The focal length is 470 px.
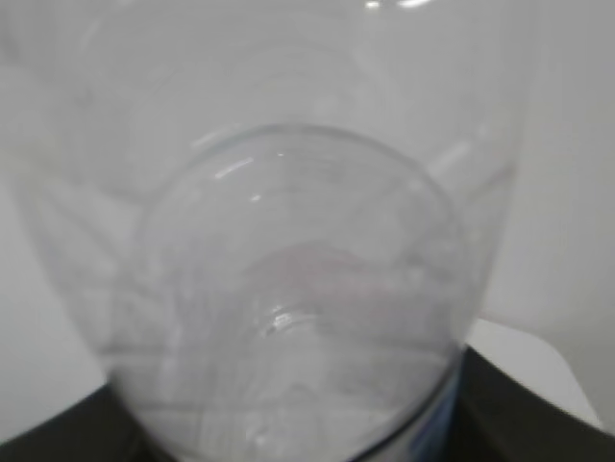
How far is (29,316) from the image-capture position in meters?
0.314

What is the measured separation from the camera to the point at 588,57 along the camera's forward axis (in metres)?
0.385

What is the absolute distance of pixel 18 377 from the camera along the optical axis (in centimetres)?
27.4

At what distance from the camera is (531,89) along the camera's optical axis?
15.76 inches

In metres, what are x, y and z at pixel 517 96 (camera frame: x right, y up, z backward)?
(0.177, 0.099, -0.404)

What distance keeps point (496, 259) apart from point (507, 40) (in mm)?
206

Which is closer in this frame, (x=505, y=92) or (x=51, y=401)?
(x=51, y=401)

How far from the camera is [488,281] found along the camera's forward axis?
1.577 feet

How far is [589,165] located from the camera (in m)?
0.424

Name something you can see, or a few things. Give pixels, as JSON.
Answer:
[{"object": "Nongfu Spring water bottle", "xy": [289, 290]}]

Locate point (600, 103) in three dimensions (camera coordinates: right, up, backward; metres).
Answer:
(0.244, 0.093, -0.400)

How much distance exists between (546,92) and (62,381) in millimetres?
417

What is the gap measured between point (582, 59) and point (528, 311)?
0.253m

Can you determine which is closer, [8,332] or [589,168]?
[8,332]

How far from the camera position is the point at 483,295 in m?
0.485

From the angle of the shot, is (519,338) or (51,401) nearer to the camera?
(51,401)

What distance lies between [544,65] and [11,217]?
454mm

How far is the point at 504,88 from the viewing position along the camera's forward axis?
40.1 centimetres
